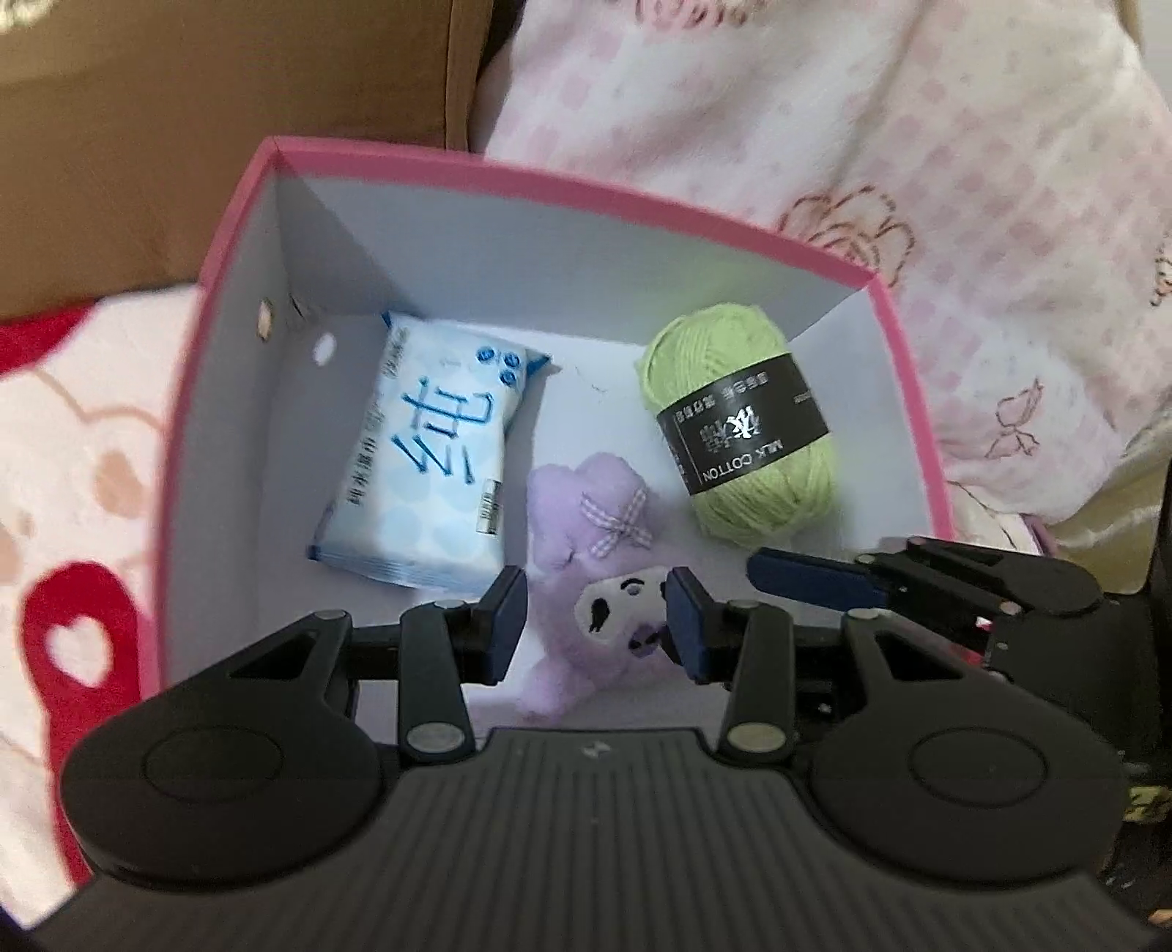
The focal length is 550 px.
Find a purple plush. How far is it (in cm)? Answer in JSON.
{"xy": [595, 606], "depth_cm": 21.1}
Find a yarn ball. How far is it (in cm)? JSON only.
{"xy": [705, 345], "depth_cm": 23.8}
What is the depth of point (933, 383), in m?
0.31
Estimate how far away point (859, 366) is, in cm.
25.9
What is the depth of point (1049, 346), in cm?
28.6
